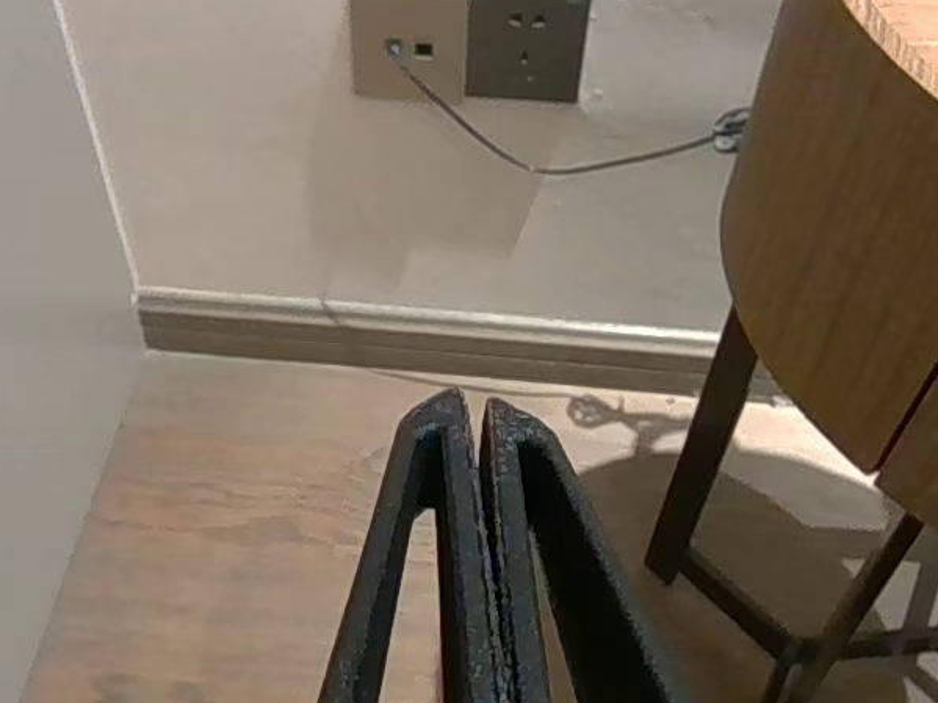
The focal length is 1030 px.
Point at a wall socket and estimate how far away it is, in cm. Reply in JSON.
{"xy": [525, 19], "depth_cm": 78.3}
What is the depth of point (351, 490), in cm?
103.7
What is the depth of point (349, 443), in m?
1.064
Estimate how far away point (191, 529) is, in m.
1.023
